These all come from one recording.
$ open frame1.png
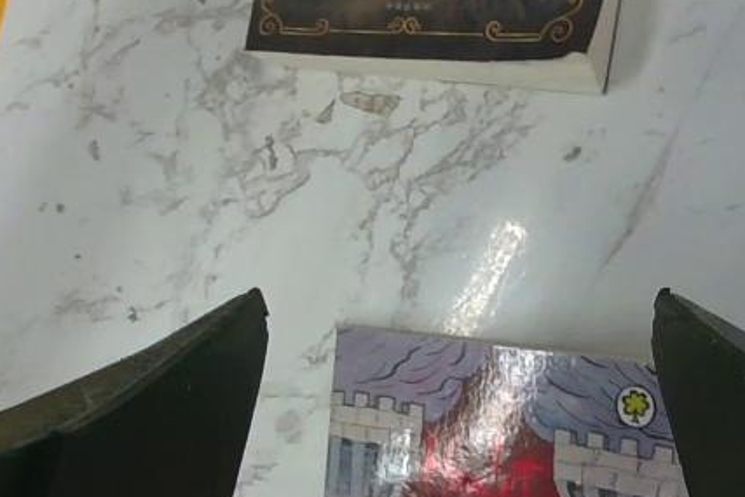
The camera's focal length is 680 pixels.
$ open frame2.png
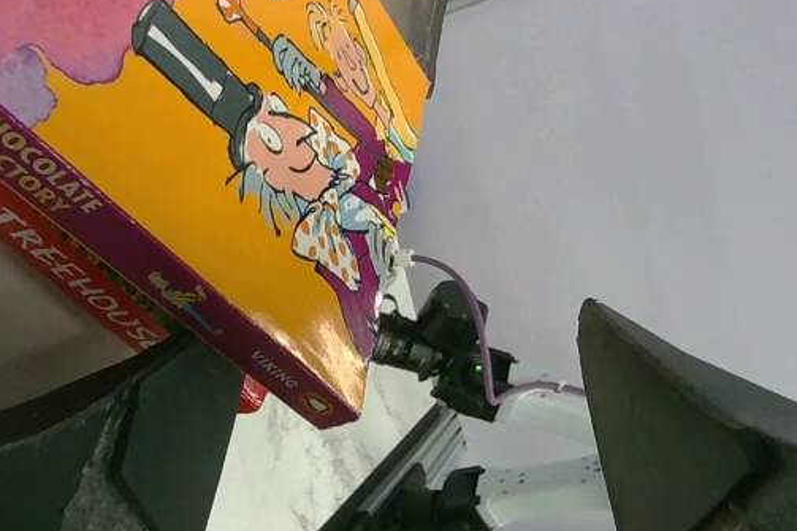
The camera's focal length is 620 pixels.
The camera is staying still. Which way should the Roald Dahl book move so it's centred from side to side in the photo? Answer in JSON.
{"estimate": "right"}
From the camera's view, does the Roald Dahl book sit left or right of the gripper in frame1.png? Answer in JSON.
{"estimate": "right"}
